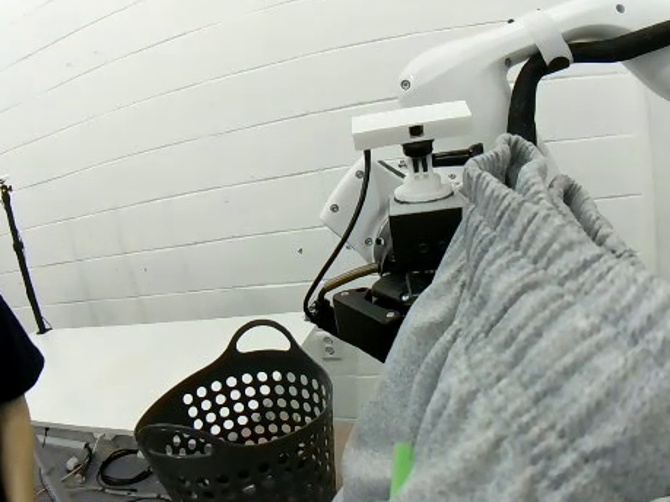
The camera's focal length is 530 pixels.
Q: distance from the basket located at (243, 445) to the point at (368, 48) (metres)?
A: Approximately 1.549 metres
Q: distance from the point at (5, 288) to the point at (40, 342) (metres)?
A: Approximately 1.096 metres
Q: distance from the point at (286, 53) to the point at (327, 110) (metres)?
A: Approximately 0.262 metres
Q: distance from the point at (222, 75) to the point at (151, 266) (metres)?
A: Approximately 0.823 metres
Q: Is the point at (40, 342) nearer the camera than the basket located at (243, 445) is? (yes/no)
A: No
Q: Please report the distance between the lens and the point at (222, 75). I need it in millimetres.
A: Approximately 1866 millimetres
